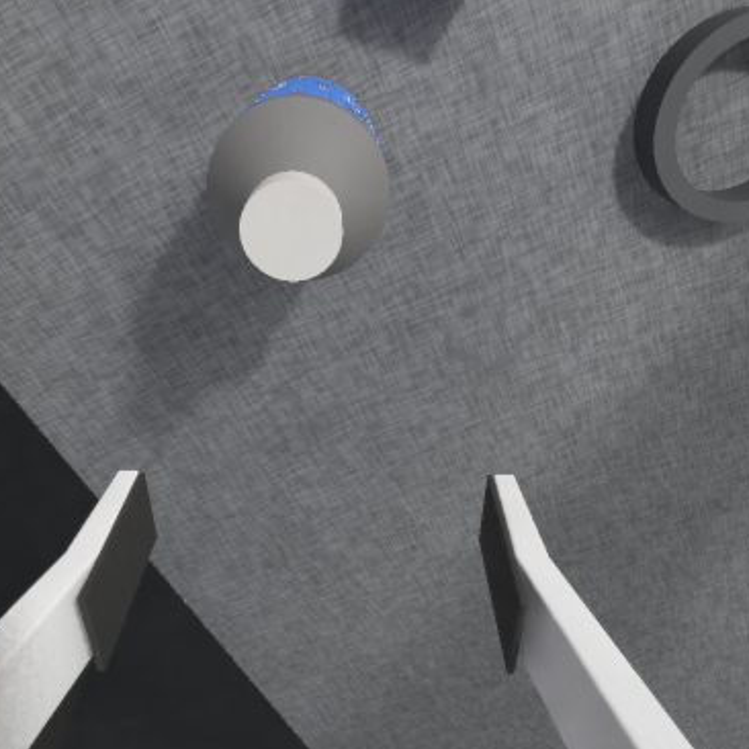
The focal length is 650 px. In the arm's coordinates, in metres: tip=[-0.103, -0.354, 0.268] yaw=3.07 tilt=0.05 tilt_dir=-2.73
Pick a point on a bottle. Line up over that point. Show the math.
Bottle: at (297, 203)
Spot straight below the gripper: (327, 233)
Offset right in the picture ≈ -0.006 m
Offset up in the picture ≈ 0.054 m
Picture right, in the arm's axes = (cos(yaw), sin(yaw)) = (cos(3.07), sin(3.07)) = (-0.997, 0.072)
Picture up, in the arm's axes = (-sin(yaw), cos(yaw)) = (-0.072, -0.997)
Move = offset right * picture right + offset up * picture up = -0.006 * (-0.997, 0.072) + 0.054 * (-0.072, -0.997) = (0.002, -0.054) m
New position = tip + move = (-0.103, -0.354) + (0.002, -0.054) = (-0.101, -0.408) m
Length of the move = sqrt(0.002^2 + (-0.054)^2) = 0.054 m
Lined up to begin with (within 0.02 m)? 0.054 >= 0.02, so no
